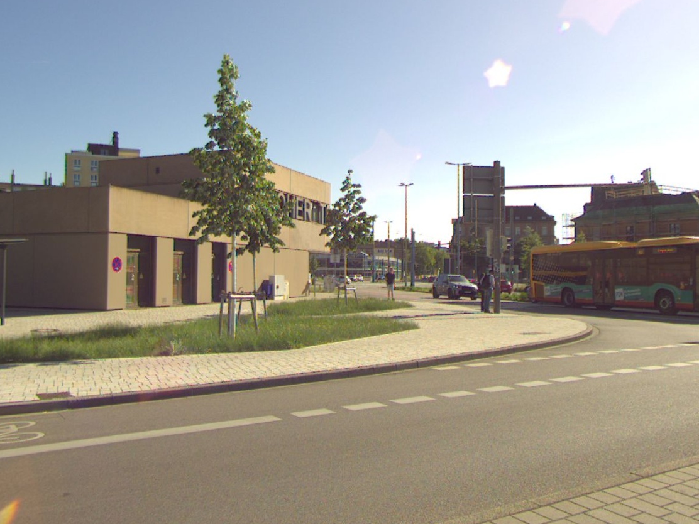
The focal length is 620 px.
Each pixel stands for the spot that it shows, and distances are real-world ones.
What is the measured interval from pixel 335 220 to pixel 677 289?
13.9 meters

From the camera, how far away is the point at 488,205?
89.1 feet

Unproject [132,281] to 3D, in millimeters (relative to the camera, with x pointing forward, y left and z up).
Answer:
(24407, 8788, -761)

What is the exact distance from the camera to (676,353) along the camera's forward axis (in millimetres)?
11376

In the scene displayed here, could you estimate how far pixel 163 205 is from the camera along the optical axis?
25.8 meters

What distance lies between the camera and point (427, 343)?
12.1 metres

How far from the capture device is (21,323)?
1745cm

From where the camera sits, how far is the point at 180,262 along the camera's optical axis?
27732 millimetres

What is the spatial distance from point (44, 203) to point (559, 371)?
21161 mm

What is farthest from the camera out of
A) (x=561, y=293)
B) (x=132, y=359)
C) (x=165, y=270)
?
(x=561, y=293)

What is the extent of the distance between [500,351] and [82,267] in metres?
17.2

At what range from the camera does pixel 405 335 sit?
13.8m

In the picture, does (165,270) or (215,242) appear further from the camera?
(215,242)

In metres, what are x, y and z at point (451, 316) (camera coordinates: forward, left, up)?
(20.37, -3.28, -1.70)

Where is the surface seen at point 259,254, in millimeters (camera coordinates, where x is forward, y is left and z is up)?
(34090, 4995, 377)

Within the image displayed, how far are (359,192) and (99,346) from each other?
16908 millimetres

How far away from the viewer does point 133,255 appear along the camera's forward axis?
24.5 m

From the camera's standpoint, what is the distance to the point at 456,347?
11307mm

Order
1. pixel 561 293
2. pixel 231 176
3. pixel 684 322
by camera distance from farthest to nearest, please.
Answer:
pixel 561 293, pixel 684 322, pixel 231 176

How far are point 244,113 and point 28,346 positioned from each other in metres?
6.44

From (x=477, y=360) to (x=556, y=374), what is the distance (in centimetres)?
177

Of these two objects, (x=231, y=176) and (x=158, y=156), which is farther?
(x=158, y=156)
